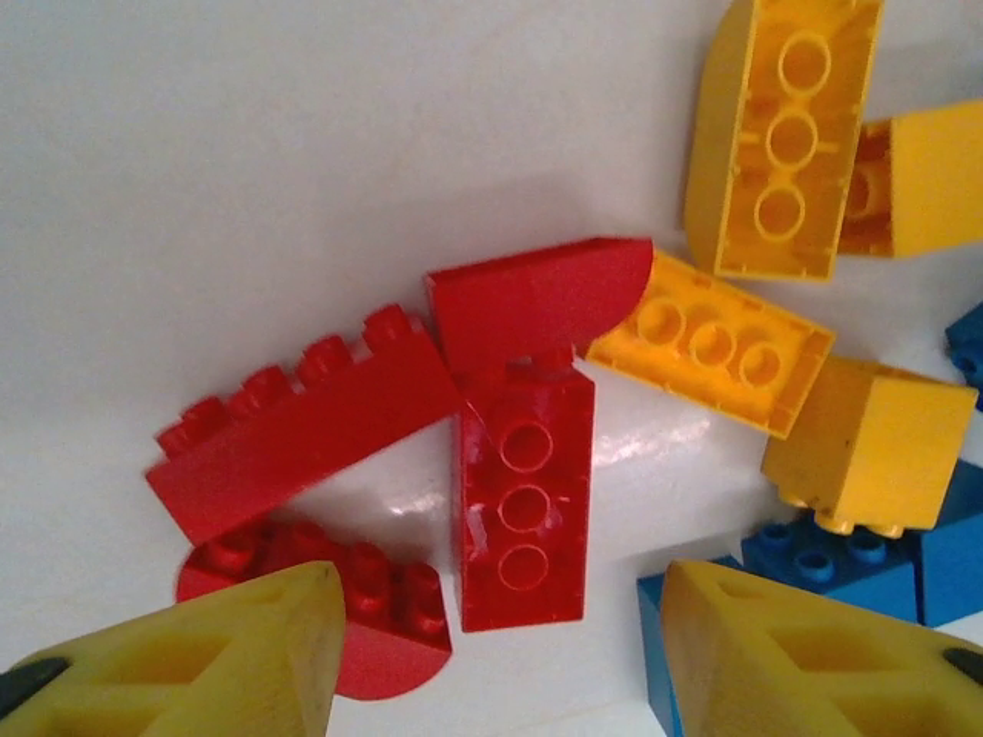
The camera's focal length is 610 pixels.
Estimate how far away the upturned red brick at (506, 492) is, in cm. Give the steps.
Physical size ≈ 3.3 cm
Edge pixels: (456, 492), (590, 492)
Size in pixels = 590 − 456 = 134 px
Distance from the camera = focal length × physical size ÷ size in pixels = 610 × 3.3 ÷ 134 = 15.0 cm
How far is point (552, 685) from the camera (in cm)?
18.6
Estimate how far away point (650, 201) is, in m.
0.157
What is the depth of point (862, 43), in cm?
13.5
